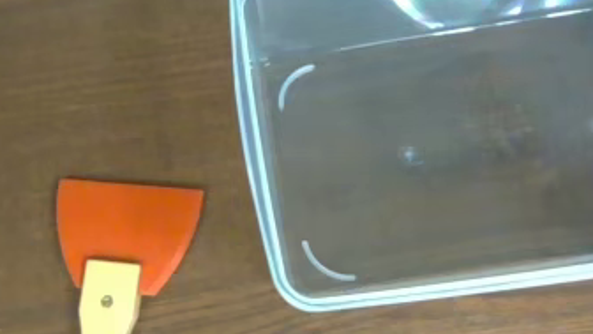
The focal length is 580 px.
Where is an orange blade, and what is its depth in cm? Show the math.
Pixel: (127, 221)
Edges: (59, 232), (189, 243)
Span in pixels = √((189 − 59)² + (243 − 232)²) = 130 px
Real span ≈ 8.6 cm
Distance = focal length × real span ÷ span in pixels = 580 × 8.6 ÷ 130 = 38.4 cm
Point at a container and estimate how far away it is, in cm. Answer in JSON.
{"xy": [516, 71], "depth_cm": 37.8}
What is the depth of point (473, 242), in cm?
35.0
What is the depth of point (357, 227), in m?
0.360
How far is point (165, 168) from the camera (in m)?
0.386
